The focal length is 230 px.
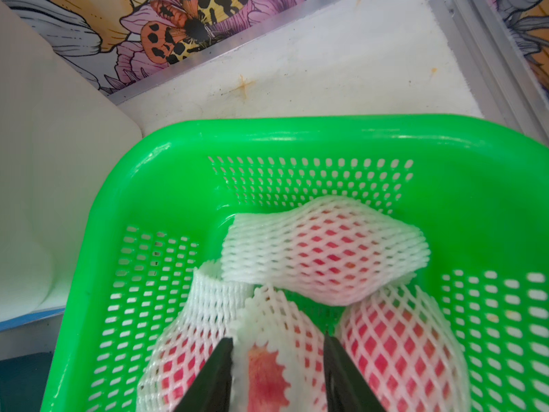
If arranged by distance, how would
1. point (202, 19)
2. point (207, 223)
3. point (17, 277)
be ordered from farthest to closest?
point (202, 19) → point (207, 223) → point (17, 277)

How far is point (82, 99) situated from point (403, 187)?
0.900 ft

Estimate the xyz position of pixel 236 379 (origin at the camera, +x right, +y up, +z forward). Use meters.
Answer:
(-0.014, -0.061, 0.085)

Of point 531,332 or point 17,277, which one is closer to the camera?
point 531,332

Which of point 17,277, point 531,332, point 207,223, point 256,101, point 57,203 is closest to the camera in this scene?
point 531,332

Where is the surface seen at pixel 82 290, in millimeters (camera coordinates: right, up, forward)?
(-125, -52, 151)

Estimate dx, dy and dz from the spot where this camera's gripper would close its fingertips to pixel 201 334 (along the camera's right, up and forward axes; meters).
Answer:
(-0.052, -0.029, 0.064)

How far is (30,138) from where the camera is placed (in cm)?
15.6

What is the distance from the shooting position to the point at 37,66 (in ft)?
0.584

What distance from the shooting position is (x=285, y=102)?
0.832ft

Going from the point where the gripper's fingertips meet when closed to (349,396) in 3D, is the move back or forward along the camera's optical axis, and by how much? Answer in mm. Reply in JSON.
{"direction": "back", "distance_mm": 32}

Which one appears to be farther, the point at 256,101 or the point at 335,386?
the point at 256,101

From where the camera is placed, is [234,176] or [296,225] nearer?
[296,225]

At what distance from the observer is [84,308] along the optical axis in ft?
0.490

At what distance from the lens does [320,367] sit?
0.107 metres

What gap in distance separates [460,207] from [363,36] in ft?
0.673

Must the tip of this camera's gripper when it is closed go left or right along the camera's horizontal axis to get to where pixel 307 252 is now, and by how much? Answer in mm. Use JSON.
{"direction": "right", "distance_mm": 18}

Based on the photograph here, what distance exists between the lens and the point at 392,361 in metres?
0.117

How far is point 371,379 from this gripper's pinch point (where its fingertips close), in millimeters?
63

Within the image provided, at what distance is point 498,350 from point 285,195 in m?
0.151

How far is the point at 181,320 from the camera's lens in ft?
0.547

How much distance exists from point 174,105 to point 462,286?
33.3 centimetres

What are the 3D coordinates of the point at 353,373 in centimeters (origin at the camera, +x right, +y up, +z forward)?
(2.4, -4.8, 6.9)

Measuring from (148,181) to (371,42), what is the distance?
0.820 feet

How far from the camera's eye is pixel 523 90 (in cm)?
20.5

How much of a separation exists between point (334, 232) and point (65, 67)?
25.8cm

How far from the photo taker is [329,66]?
25.0 centimetres
